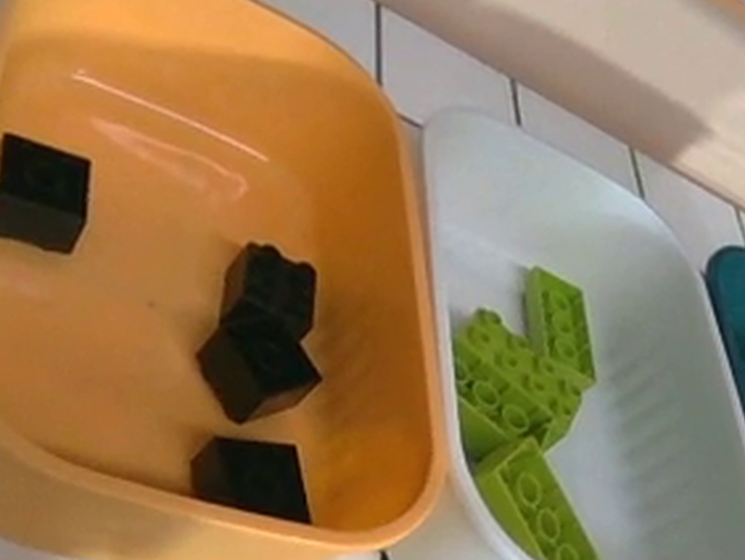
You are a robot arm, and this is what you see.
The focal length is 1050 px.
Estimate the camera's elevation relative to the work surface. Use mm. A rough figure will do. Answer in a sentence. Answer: The camera is at 287 millimetres.
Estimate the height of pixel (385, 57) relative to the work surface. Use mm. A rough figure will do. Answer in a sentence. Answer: It's 0 millimetres up.
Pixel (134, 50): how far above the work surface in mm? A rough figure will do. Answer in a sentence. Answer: Its height is 27 millimetres.
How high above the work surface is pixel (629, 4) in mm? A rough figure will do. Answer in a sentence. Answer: It's 72 millimetres up.
